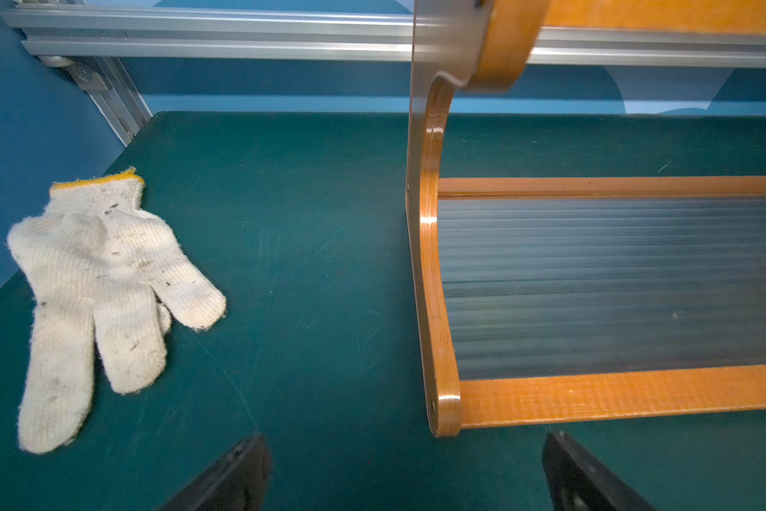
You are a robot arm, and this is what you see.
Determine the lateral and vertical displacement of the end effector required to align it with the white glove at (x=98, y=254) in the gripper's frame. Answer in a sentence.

Depth aside, aligning with the white glove at (x=98, y=254) needs a move of 20.9 centimeters left and 1.2 centimeters up.

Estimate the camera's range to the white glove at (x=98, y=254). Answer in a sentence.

By my estimate, the white glove at (x=98, y=254) is 19.5 centimeters from the camera.

